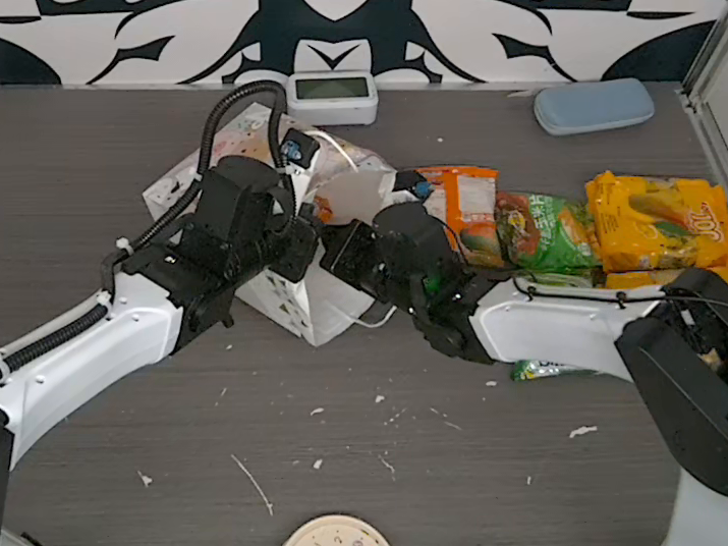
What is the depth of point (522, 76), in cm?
127.2
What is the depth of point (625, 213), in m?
1.019
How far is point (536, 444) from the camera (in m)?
0.878
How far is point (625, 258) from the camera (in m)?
0.991
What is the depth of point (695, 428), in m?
0.499
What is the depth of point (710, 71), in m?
1.228
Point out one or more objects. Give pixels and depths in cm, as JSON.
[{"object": "blue-grey glasses case", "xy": [560, 109], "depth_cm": 117.5}]
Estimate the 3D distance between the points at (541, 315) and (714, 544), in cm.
21.0
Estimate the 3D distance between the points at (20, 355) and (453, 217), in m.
0.679
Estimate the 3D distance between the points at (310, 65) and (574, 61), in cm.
43.0
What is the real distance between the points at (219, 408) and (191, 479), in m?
0.084
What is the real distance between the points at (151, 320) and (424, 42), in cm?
78.2
